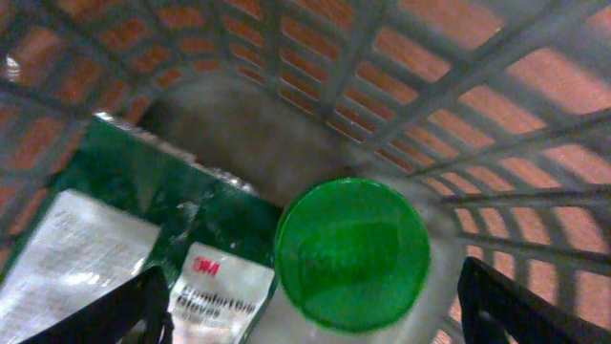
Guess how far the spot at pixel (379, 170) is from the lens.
20.9 centimetres

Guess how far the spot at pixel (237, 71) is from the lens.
19.4 centimetres

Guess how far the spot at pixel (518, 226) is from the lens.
15.5 centimetres

